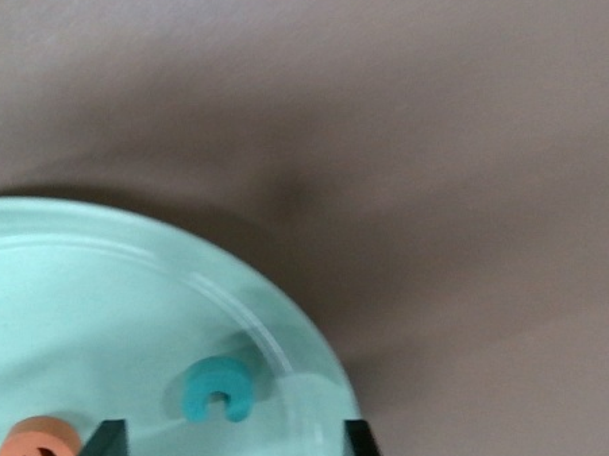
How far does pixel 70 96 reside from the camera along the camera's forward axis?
14.5 cm

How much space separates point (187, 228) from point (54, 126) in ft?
0.160

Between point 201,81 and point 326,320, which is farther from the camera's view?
point 326,320

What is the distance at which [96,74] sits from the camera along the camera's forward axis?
0.475 feet

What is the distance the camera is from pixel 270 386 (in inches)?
6.97

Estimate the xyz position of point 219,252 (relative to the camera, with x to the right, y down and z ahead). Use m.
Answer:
(-0.023, 0.007, 0.139)

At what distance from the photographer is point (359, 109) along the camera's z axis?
16.4 cm

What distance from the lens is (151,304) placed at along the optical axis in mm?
162

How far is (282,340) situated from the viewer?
16.4cm

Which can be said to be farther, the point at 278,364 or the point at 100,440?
the point at 278,364

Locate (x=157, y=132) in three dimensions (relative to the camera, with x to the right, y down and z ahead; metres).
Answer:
(-0.044, -0.028, 0.153)

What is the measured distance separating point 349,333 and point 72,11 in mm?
134

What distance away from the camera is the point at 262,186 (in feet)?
0.540

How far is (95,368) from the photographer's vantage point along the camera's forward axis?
16.6 centimetres

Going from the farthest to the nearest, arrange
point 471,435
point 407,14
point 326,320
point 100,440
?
point 471,435, point 326,320, point 407,14, point 100,440

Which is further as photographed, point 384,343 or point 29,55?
point 384,343

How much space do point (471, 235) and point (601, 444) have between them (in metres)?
0.124

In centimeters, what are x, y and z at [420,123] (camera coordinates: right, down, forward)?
(3.6, -3.3, 16.9)

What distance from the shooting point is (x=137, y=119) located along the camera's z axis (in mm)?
150

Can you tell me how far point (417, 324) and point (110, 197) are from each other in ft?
0.379

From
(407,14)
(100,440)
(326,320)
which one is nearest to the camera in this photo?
(100,440)

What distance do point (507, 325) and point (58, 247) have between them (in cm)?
16.0
